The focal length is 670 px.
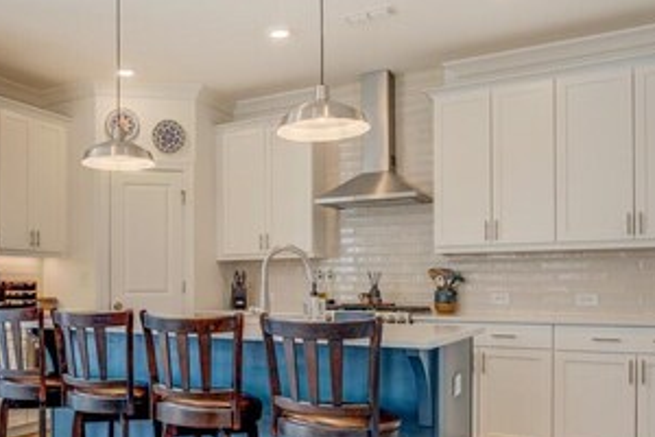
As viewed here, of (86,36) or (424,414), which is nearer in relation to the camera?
(424,414)

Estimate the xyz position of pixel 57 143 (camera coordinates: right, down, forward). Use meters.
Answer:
(-2.20, -0.63, 5.30)

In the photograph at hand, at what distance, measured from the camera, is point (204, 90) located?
5.72 metres

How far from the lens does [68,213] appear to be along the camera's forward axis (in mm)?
5299

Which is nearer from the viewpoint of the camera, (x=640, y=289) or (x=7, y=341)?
(x=7, y=341)

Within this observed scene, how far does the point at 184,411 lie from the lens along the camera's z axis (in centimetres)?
248

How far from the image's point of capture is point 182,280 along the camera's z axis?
5.45 meters

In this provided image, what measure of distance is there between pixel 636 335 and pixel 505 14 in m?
2.09

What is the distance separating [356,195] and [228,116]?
1640 mm

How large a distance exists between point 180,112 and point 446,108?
2074mm

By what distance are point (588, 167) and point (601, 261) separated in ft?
2.38

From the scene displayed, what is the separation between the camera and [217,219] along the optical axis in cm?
583

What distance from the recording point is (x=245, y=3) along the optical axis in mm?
4197

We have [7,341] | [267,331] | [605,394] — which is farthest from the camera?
[605,394]

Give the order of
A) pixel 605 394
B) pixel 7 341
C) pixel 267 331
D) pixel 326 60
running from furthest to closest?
pixel 326 60
pixel 605 394
pixel 7 341
pixel 267 331

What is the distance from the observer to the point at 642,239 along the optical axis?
4699mm

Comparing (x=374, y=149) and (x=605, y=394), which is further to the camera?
(x=374, y=149)

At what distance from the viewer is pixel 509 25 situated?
4833 mm

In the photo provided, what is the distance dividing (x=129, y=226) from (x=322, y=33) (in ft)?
6.84

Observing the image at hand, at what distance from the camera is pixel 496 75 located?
5.29 m

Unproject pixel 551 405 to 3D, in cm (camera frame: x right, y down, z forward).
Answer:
(136, 119, 452)

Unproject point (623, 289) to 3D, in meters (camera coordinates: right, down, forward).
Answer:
(1.93, 0.51, 5.07)

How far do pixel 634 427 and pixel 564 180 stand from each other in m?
1.58
